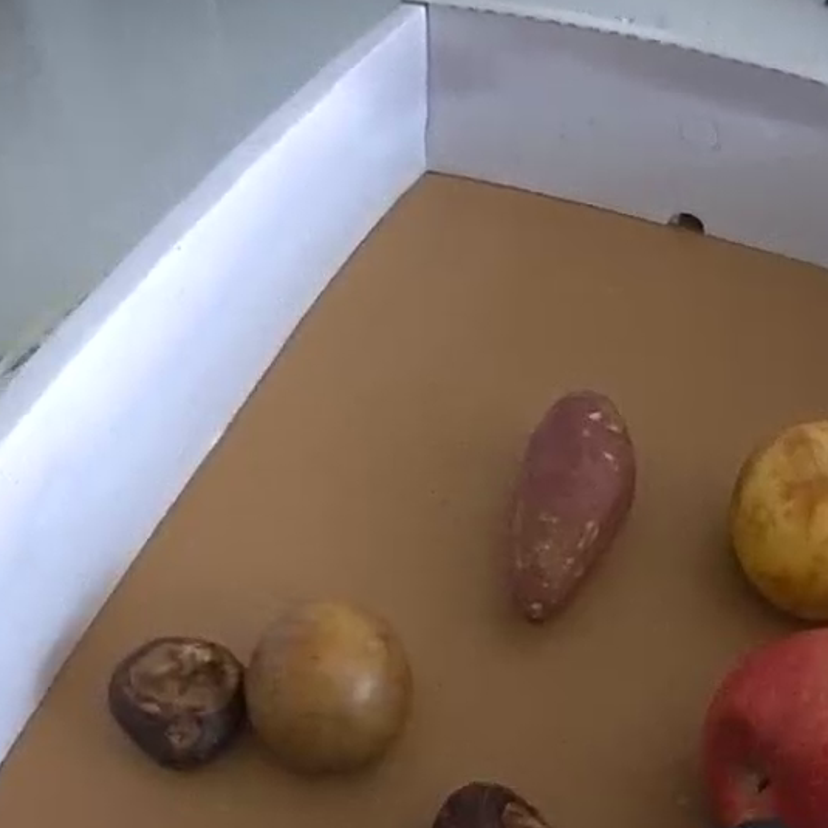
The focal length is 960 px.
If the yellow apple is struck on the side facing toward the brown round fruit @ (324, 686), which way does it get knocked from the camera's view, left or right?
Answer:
right
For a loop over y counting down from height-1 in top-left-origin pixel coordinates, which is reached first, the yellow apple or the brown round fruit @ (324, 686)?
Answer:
the brown round fruit
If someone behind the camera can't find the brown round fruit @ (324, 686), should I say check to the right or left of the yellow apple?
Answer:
left
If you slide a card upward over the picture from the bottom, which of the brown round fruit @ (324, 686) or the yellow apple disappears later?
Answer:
the yellow apple
